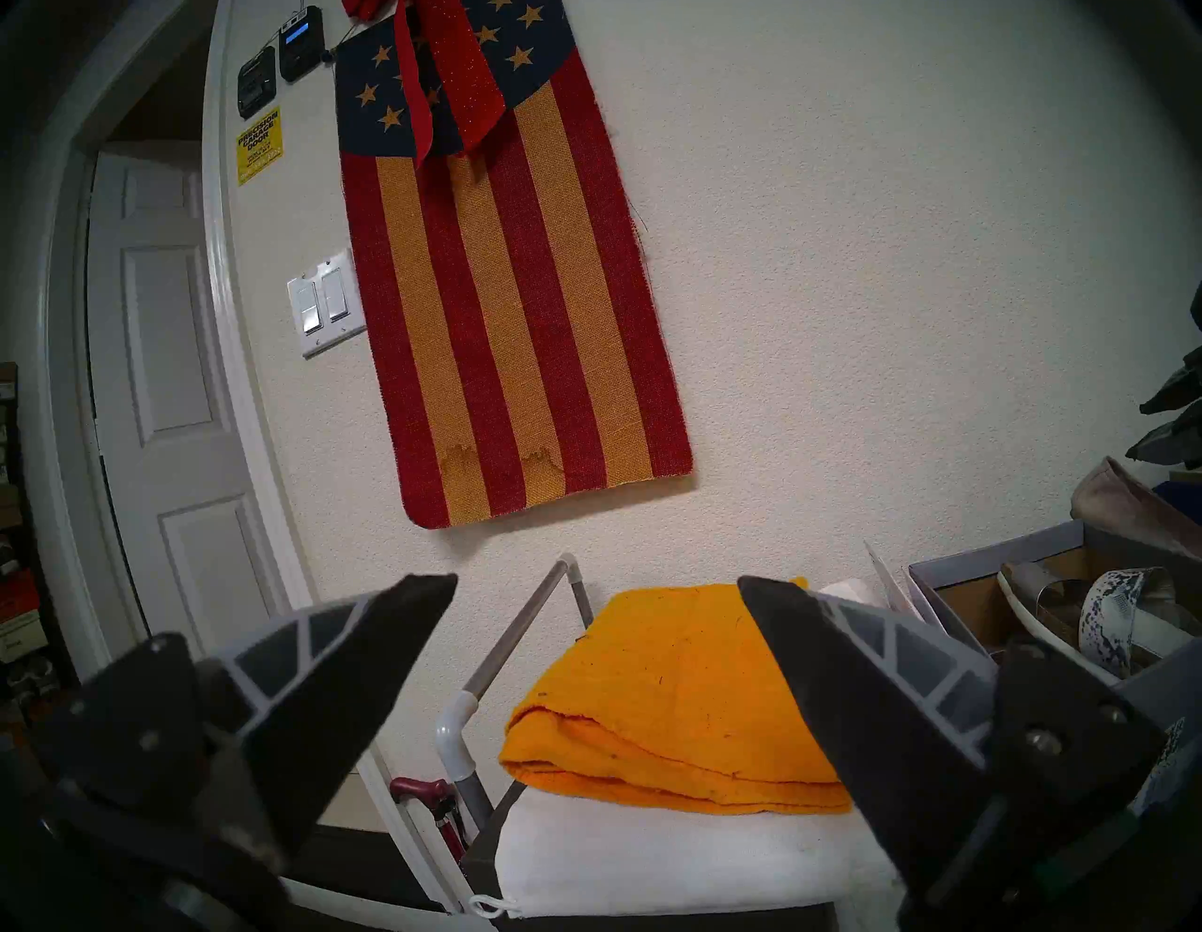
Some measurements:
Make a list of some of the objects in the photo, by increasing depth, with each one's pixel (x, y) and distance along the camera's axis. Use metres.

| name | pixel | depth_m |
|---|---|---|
| white folded fabric | [556, 855] | 0.179 |
| gray metal tube frame | [470, 788] | 0.229 |
| orange folded cloth | [675, 698] | 0.231 |
| red ribbon | [476, 103] | 0.471 |
| striped flag wall hanging | [520, 358] | 0.515 |
| black electronic device | [256, 86] | 0.551 |
| white light switch | [327, 307] | 0.559 |
| yellow sticker | [261, 144] | 0.572 |

